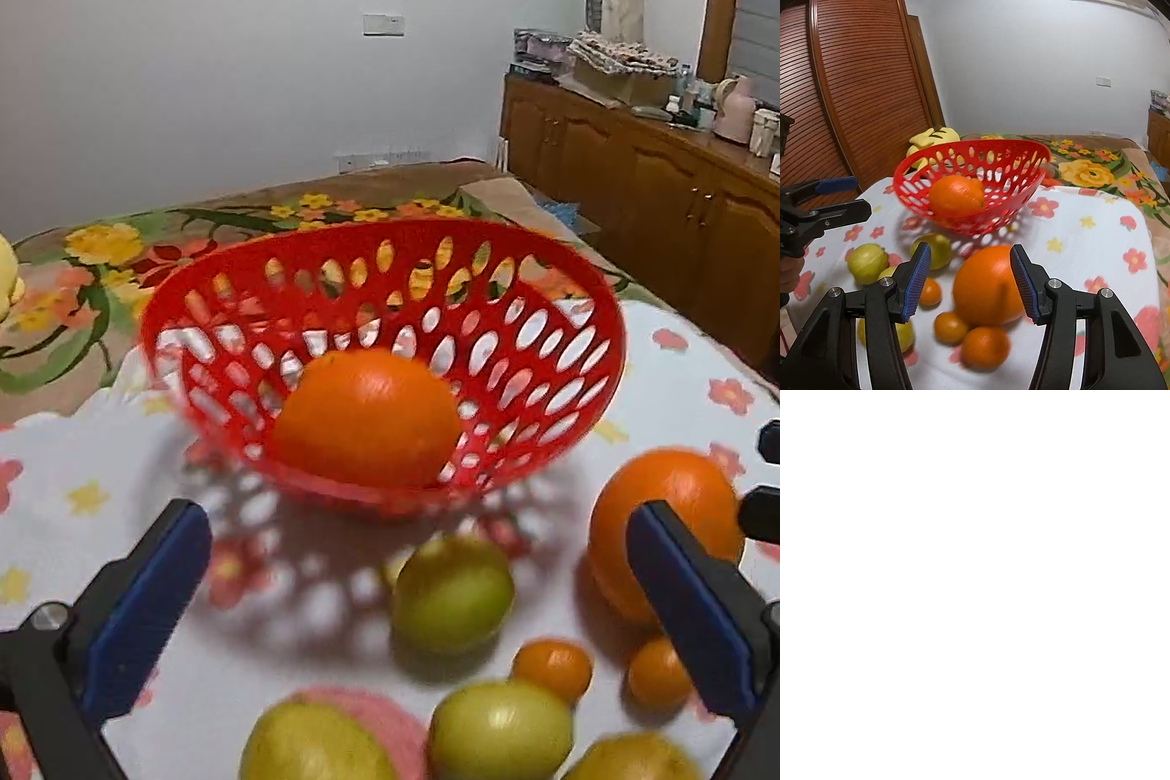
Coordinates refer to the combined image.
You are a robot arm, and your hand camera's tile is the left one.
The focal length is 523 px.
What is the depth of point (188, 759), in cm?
15.7
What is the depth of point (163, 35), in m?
1.469
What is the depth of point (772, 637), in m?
0.060
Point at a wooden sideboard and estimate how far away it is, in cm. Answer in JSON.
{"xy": [724, 210], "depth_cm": 130.6}
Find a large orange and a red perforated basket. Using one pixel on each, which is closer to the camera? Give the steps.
Large orange: pixel (367, 418), depth ≈ 23.6 cm
Red perforated basket: pixel (516, 270), depth ≈ 34.2 cm
Compare the depths: 23.6 < 34.2
Closer to the camera: large orange
